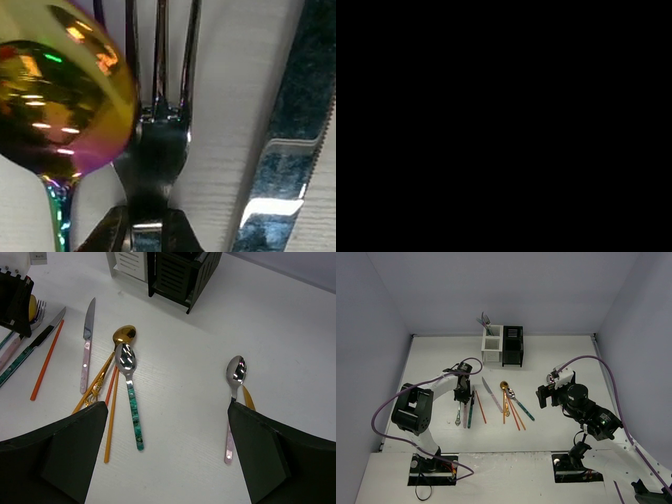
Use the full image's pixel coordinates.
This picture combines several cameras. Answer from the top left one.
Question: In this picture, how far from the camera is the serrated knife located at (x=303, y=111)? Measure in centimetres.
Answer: 12.5 cm

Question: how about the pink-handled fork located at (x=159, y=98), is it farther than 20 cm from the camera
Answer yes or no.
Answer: no

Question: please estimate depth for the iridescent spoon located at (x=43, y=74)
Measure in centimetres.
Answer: 10.4 cm

